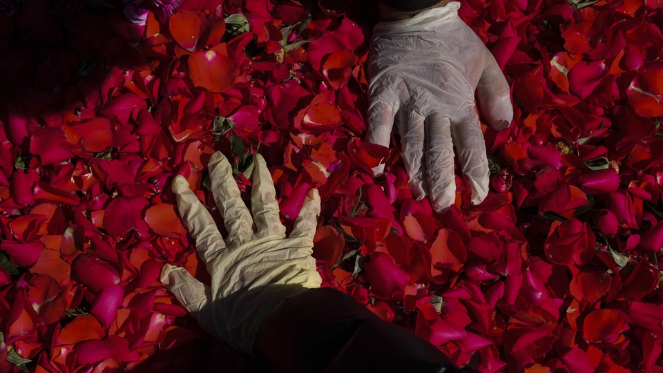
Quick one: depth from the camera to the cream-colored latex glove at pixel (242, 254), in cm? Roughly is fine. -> 71 centimeters.
